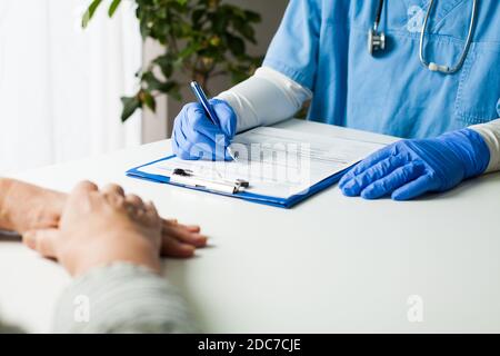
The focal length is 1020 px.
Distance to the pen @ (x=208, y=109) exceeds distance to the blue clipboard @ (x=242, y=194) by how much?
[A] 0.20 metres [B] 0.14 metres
[A]
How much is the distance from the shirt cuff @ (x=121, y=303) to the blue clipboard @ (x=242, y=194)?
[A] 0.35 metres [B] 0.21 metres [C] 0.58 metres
[A]
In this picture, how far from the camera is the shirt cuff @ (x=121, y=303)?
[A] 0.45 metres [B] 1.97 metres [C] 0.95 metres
[C]
